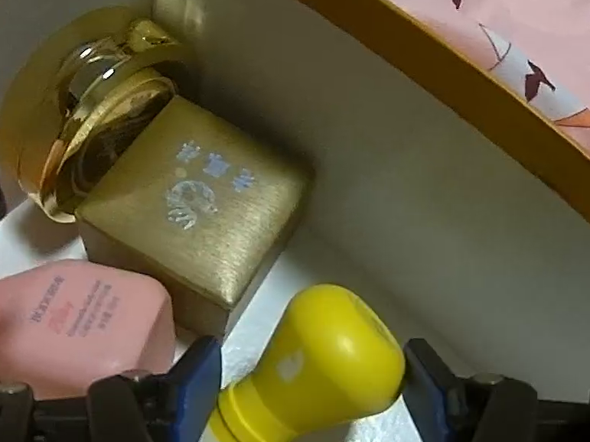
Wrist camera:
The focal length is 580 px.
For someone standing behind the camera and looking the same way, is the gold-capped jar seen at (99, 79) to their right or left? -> left
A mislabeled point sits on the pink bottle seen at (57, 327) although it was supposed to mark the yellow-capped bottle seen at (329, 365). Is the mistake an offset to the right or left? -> left
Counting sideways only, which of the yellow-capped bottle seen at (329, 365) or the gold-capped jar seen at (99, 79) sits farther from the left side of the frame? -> the yellow-capped bottle
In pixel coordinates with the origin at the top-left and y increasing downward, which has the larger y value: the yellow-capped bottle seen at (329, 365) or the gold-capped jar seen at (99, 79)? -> the yellow-capped bottle
